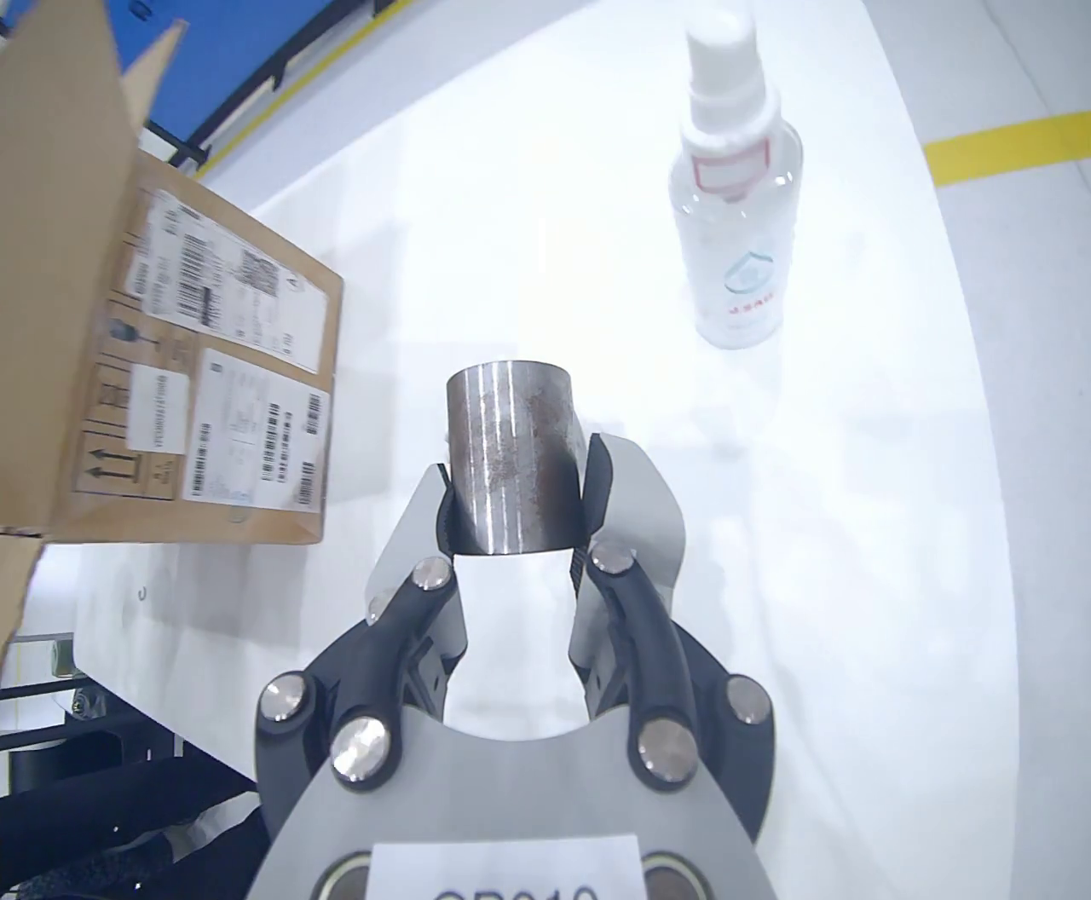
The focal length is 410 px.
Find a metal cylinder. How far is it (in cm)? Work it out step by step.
Location: (513, 426)
Opposite edges: (512, 360), (522, 552)
Size in the image = √((522 - 512)² + (552 - 360)²) = 192 px
True size ≈ 4.8 cm
Distance from the camera = focal length × true size / size in the image = 410 × 4.8 / 192 = 10.2 cm
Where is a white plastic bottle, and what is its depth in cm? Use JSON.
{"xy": [736, 170], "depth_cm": 10.9}
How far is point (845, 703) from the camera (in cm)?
16.5
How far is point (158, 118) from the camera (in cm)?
190.6
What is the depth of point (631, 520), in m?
0.090
